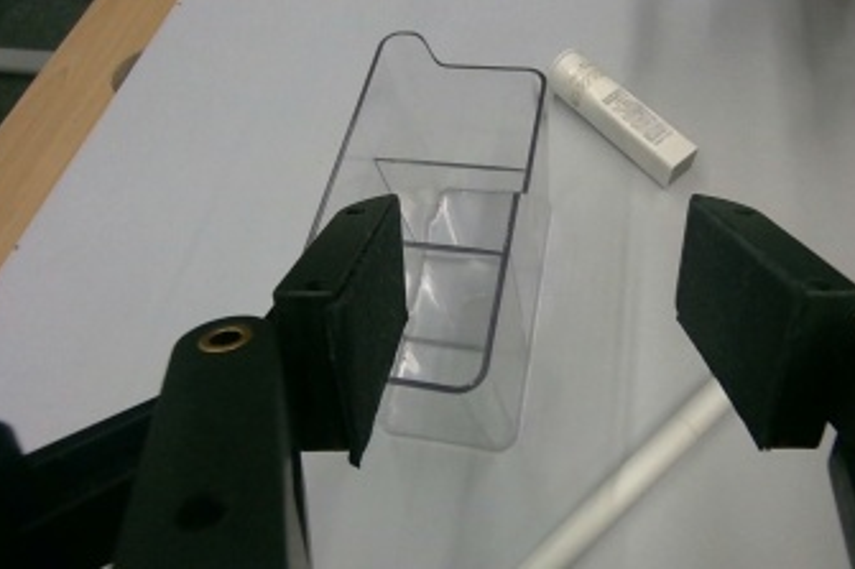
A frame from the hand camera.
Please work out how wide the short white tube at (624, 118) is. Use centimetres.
2.3 cm
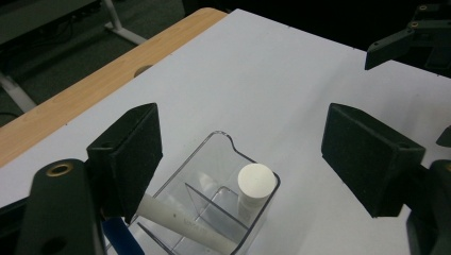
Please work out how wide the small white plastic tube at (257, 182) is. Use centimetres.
2.2 cm
